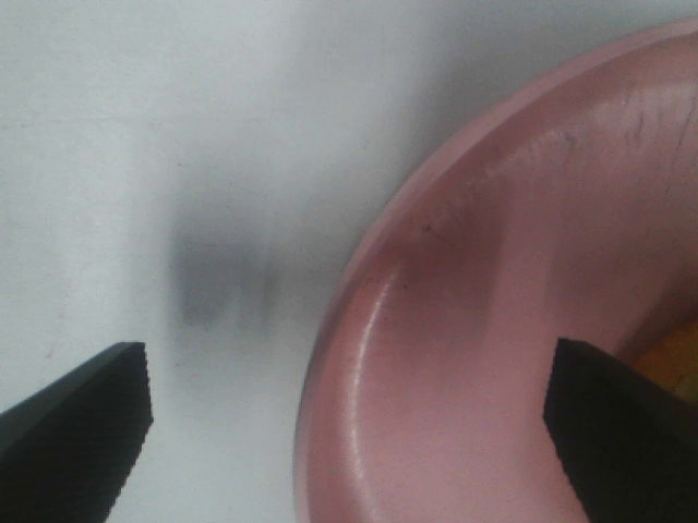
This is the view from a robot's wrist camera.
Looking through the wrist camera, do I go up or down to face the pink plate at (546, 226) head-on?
Up, in its own frame.
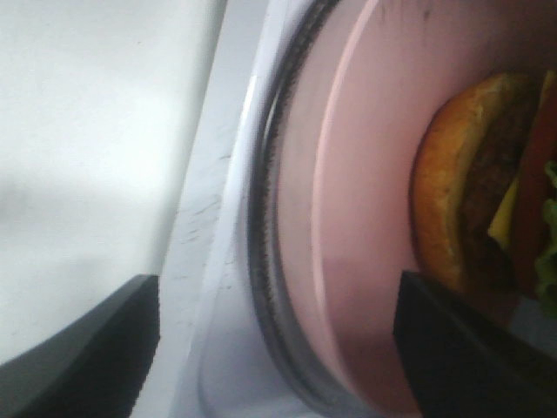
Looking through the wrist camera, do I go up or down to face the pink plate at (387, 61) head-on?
Up, in its own frame.
